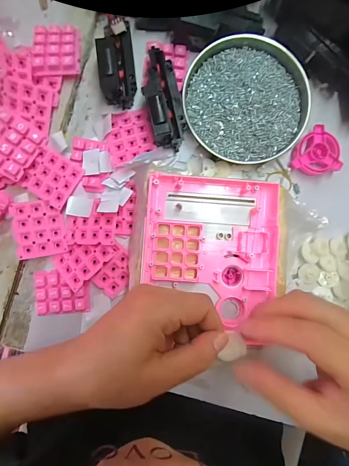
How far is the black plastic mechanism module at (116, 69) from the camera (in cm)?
28.3
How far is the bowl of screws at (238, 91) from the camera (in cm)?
29.4
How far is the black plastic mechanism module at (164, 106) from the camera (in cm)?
28.0
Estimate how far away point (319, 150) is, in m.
0.292
